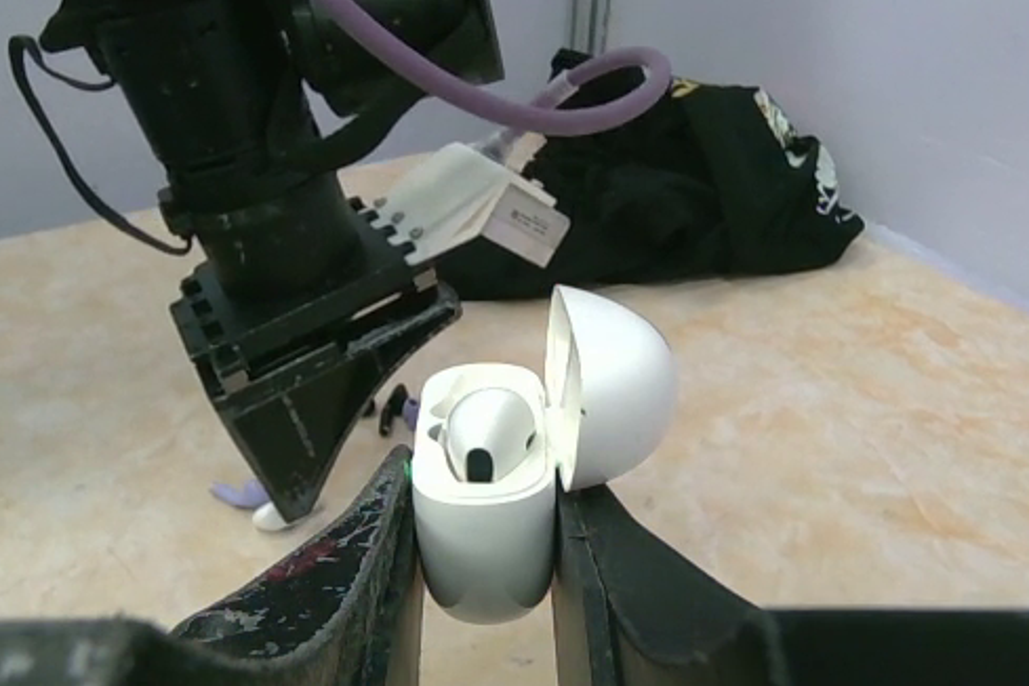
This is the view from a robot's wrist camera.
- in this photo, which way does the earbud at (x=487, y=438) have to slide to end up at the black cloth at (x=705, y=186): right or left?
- Right
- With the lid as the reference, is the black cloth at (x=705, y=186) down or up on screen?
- Up
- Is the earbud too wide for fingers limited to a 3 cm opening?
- No
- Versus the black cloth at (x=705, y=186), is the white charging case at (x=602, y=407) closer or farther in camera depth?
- Closer
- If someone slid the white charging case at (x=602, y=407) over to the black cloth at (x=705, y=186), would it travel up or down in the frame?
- Up
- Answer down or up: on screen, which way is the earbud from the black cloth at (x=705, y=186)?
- Down
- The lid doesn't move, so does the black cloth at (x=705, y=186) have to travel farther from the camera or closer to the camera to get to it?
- Closer
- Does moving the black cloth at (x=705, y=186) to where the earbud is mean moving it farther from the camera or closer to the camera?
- Closer
